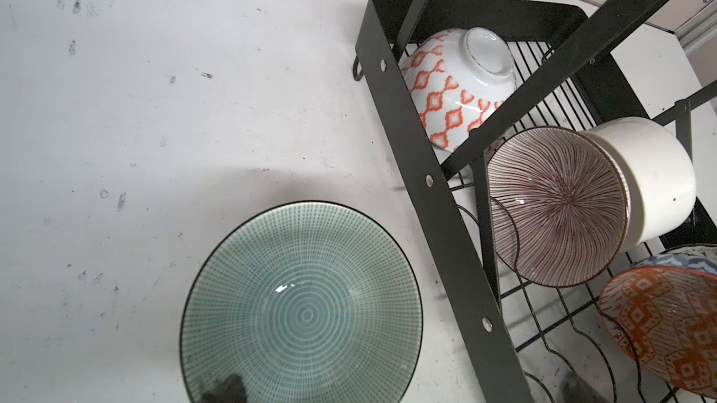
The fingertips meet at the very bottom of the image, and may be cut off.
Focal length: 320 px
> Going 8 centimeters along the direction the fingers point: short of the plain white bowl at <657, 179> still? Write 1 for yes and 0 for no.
1
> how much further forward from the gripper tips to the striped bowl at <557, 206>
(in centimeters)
Roughly 18.2 centimeters.
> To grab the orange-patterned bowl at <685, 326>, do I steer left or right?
Right.
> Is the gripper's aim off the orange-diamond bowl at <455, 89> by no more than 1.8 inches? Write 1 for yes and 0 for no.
0
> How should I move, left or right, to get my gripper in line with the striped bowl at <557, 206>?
Right.
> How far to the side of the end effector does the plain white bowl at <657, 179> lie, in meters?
Right by 0.195 meters.
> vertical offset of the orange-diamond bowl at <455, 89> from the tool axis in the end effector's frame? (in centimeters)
Up by 5.0 centimeters.
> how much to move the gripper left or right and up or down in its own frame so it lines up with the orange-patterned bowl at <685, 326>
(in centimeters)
Right by 25.1 centimeters and down by 12.6 centimeters.
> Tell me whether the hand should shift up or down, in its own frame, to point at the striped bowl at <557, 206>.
Down.
